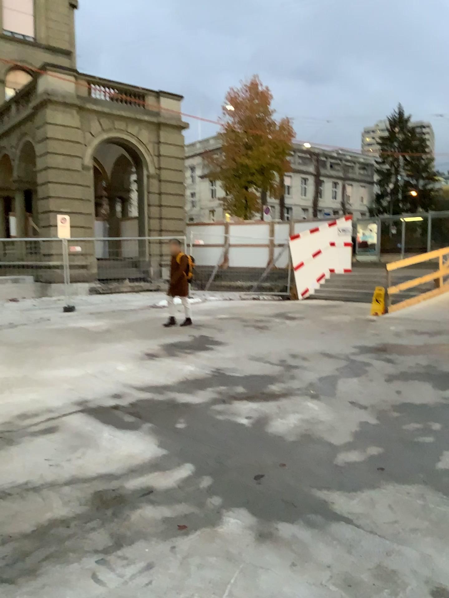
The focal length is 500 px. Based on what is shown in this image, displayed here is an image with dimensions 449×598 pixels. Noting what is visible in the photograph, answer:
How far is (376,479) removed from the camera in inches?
126

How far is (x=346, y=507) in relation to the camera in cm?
285

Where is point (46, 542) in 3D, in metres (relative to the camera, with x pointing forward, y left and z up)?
(2.62, 0.93, -1.32)

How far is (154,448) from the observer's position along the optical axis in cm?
381

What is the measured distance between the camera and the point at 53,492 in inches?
124

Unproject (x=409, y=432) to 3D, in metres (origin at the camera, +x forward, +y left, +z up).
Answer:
(3.99, -1.49, -1.12)

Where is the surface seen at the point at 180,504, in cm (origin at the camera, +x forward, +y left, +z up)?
(294, 26, -126)

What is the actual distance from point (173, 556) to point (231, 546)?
298 mm

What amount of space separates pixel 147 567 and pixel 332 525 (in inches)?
39.1

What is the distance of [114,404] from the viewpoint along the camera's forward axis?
4.95 meters

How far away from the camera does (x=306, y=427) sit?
4168 millimetres

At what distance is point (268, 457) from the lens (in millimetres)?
3574

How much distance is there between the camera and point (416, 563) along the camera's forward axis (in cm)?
235

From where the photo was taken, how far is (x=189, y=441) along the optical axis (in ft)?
12.9
